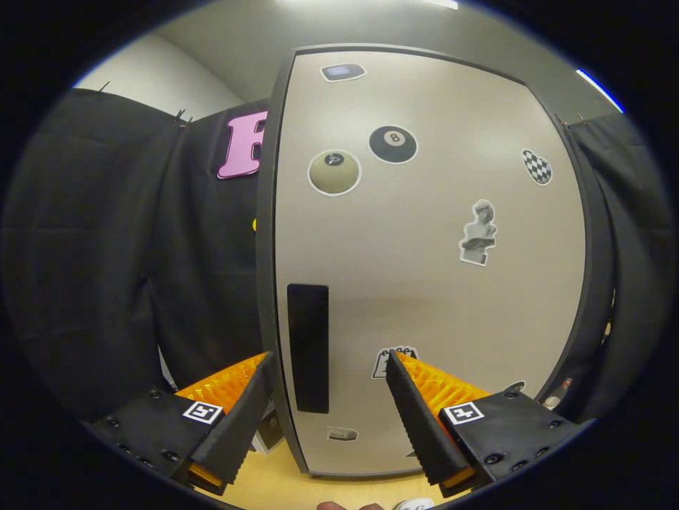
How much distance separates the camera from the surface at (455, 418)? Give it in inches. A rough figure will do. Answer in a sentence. From the viewpoint of this photo, the surface at (455, 418) is 2 inches away.
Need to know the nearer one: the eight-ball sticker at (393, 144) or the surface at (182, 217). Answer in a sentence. The eight-ball sticker at (393, 144) and the surface at (182, 217) differ in depth, and the closer of them is the eight-ball sticker at (393, 144).
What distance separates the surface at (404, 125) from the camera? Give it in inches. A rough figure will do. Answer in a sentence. The surface at (404, 125) is at a depth of 7 inches.
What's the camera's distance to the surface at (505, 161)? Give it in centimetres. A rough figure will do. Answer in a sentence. Seen from the camera, the surface at (505, 161) lies at a depth of 16 centimetres.
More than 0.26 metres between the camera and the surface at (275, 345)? No
